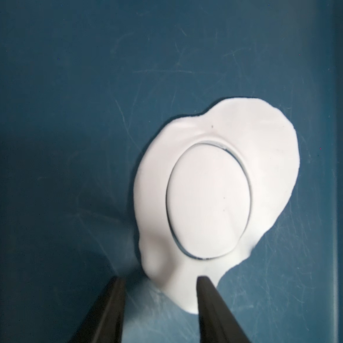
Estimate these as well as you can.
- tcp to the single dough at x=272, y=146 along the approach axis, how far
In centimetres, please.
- 7.2 cm ahead.
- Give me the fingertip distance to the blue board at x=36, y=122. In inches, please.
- My estimate: 3.6 in.
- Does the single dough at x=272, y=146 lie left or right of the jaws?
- right
